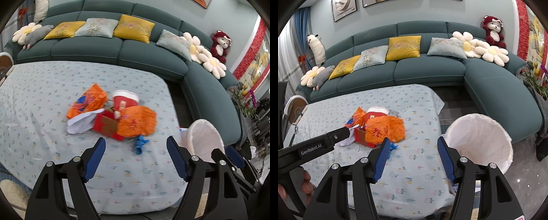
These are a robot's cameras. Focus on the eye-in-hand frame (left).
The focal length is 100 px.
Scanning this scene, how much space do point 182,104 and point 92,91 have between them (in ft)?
3.557

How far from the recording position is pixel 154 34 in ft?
3.433

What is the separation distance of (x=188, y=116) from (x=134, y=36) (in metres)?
1.038

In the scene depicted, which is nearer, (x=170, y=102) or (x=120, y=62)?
(x=170, y=102)

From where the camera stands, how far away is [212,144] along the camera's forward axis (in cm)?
39.7

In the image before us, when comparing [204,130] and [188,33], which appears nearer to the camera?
[204,130]

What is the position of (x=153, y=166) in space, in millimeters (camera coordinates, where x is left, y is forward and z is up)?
(-51, 258, -157)

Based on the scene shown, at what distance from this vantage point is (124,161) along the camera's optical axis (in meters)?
0.249

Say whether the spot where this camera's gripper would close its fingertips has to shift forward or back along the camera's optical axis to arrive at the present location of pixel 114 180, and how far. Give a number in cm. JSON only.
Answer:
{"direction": "forward", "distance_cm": 8.0}

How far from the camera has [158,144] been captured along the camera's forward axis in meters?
0.302

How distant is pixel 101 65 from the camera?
46.9cm

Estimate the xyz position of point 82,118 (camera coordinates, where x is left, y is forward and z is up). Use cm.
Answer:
(13.4, 23.9, -2.1)

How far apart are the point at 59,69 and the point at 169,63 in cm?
88.2

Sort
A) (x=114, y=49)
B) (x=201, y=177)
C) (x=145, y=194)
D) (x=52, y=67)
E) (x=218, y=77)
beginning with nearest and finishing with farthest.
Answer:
(x=201, y=177)
(x=145, y=194)
(x=52, y=67)
(x=114, y=49)
(x=218, y=77)

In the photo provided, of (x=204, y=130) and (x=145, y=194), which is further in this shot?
(x=204, y=130)

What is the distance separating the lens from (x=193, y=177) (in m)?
0.054

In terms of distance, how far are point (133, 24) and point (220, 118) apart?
123.0 cm

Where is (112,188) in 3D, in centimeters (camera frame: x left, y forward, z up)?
(5.6, 19.8, -19.0)

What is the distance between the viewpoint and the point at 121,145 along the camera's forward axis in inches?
10.81

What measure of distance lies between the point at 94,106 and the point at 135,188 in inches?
10.38

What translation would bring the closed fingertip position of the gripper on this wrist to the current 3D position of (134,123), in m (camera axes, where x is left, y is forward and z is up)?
(0.002, 0.132, 0.001)

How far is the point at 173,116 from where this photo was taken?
1.266 feet

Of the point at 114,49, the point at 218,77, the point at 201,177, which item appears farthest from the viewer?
the point at 218,77

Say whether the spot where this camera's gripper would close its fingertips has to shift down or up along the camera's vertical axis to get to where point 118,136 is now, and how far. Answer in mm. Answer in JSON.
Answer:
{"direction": "down", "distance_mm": 38}

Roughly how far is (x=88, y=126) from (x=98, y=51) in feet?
2.431

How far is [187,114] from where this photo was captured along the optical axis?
106.8cm

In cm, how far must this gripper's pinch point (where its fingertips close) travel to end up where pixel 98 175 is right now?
17.3
